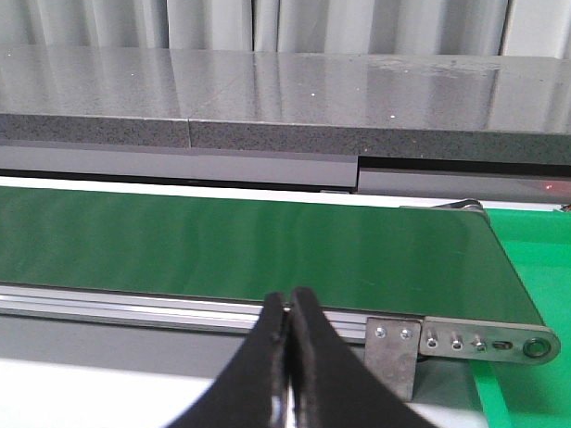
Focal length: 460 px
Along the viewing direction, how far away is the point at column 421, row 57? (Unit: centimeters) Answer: 102.6 cm
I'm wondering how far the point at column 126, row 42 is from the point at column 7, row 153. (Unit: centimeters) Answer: 60.5 cm
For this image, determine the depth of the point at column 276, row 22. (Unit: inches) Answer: 43.0 in
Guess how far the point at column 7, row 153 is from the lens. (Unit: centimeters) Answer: 65.1 cm
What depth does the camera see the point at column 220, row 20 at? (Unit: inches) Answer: 42.8 in
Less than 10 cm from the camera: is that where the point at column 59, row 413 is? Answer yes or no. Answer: no
